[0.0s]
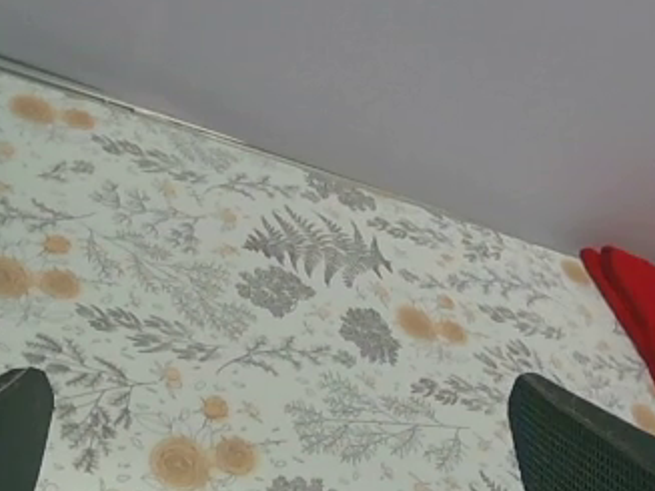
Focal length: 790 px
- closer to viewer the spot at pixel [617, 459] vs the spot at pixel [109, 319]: The spot at pixel [617, 459].
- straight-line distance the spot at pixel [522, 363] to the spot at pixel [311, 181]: 27.0 centimetres.
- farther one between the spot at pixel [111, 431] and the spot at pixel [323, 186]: The spot at pixel [323, 186].
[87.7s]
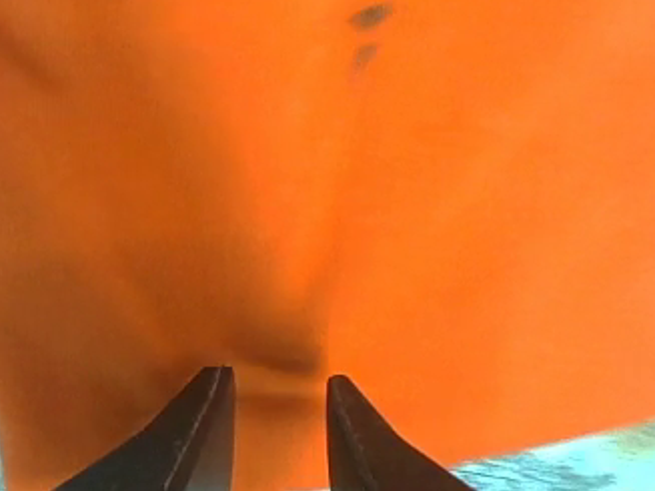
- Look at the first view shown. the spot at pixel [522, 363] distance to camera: 74.4 centimetres.
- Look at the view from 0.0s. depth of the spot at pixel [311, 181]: 79.7 centimetres.
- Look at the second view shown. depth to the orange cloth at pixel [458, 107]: 13.5 centimetres.
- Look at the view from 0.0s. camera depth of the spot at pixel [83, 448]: 46.8 centimetres.
